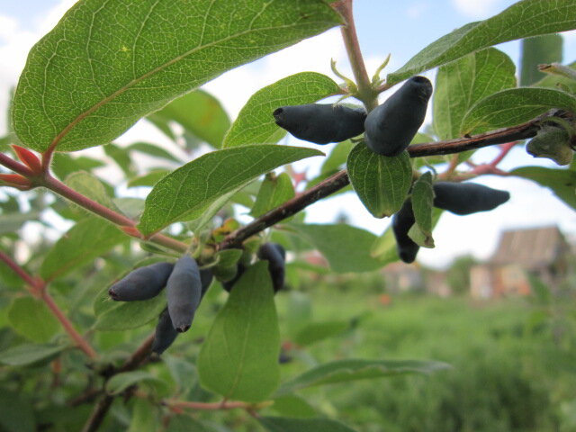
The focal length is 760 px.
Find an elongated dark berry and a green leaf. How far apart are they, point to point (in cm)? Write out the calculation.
Elongated dark berry: at (321, 121), depth ≈ 18.6 cm
Green leaf: at (211, 181), depth ≈ 19.7 cm
Difference across the image ≈ 3.1 cm
Depth difference = 19.7 - 18.6 = 1.1 cm
Distance = sqrt(difference across the image^2 + depth difference^2) = sqrt(3.1^2 + 1.1^2) = 3.3 cm
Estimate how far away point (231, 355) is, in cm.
26.6
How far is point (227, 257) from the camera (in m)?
0.227
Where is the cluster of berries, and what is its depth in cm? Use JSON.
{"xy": [185, 290], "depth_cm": 19.7}
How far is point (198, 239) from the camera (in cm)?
22.5
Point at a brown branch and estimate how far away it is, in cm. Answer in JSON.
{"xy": [345, 179], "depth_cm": 21.2}
